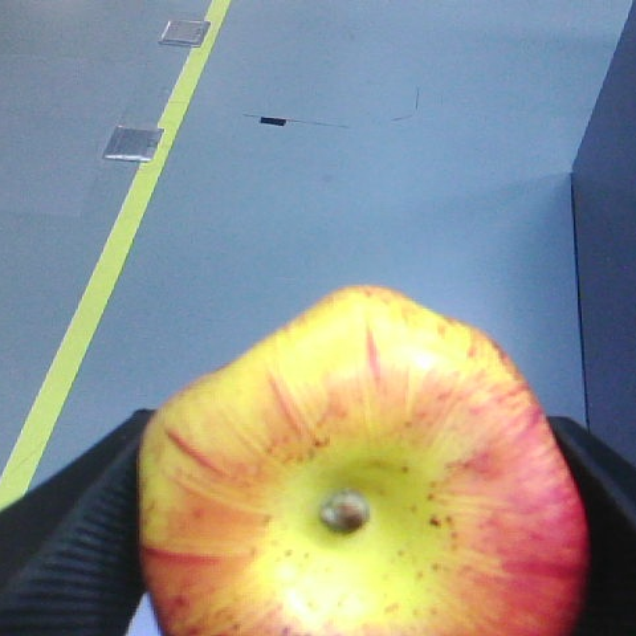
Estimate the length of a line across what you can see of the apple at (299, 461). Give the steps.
Actual size ≈ 6.2 cm
Edges: (139, 461), (563, 461)
Apparent size = 563 - 139 = 424 px
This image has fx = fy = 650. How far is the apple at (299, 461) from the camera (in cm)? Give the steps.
Depth = focal length · actual size / apparent size = 650 · 6.2 / 424 = 9.5 cm
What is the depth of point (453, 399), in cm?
9.3
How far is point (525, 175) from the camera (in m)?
1.511
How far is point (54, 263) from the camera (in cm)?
138.9
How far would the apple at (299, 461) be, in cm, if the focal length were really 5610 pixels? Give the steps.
Depth = focal length · actual size / apparent size = 5610 · 6.2 / 424 = 82.0 cm
